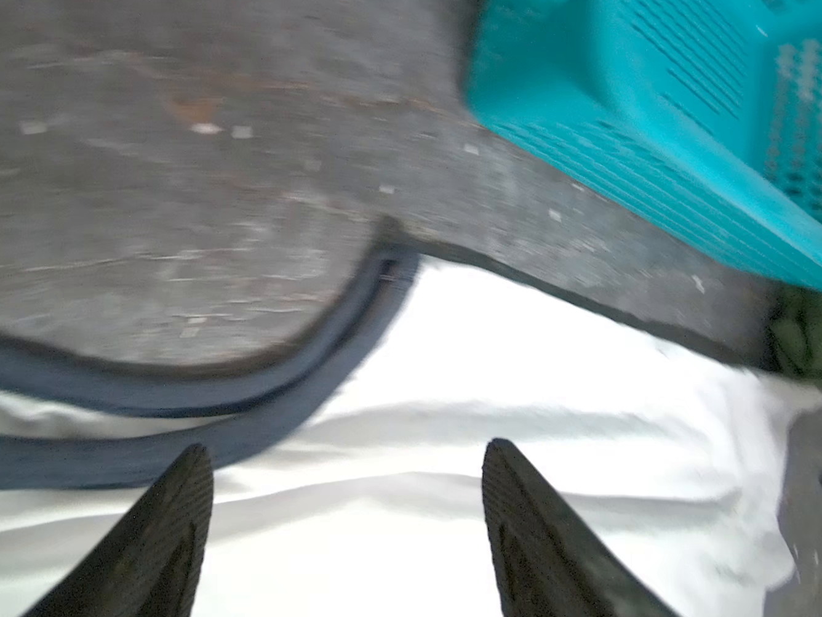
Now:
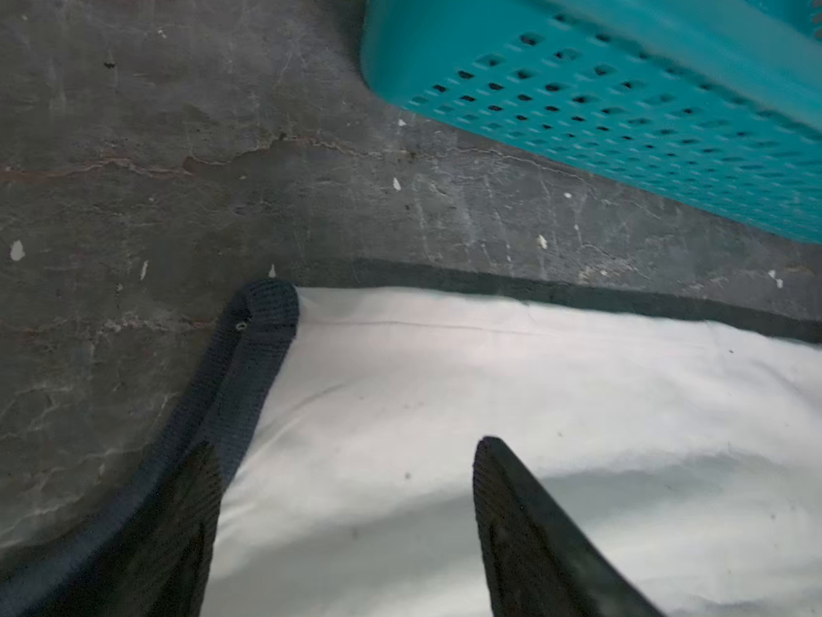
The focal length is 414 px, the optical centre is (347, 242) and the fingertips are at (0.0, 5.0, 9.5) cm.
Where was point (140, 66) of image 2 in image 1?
[328, 23]
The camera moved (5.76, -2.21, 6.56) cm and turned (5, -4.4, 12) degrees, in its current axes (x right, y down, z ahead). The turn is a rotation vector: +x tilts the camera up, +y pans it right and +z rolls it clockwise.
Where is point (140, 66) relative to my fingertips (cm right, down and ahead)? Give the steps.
Match in image 1: (328, 23)
Lens distortion: small
Corrected for the turn = (328, 23) rotated by (-5, 4.4, -12) degrees = (320, 73)
Shift in x = 320 − 140 = 180 px
Pixels from centre = 320 − 347 = -27 px
Depth = (focal length × move right − pixels from centre × move ahead) ÷ shift = (414 × 5.76 − (-27) × 6.56) ÷ 180 = (2384.64 − (-177.12)) ÷ 180 = 2561.76 ÷ 180 = 14.2 cm
Right of the camera ≈ -7.1 cm
Down from the camera ≈ -5.7 cm
From the fingertips = (right, down, depth) − fingertips = (-7.1, -5.7, 14.2) − (0.0, 5.0, 9.5) = (-7.1, -10.7, 4.7) cm
Between the fingers? no
